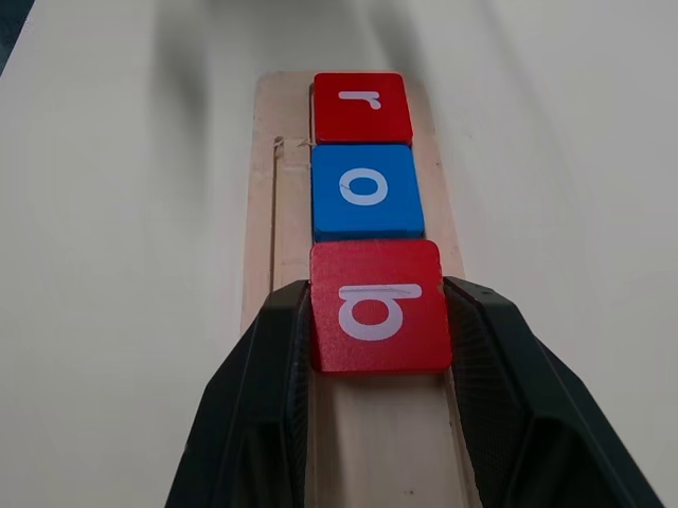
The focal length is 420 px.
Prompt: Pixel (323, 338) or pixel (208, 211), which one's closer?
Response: Pixel (323, 338)

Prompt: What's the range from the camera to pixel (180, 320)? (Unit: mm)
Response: 110 millimeters

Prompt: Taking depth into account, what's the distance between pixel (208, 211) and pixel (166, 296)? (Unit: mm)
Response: 28 millimeters

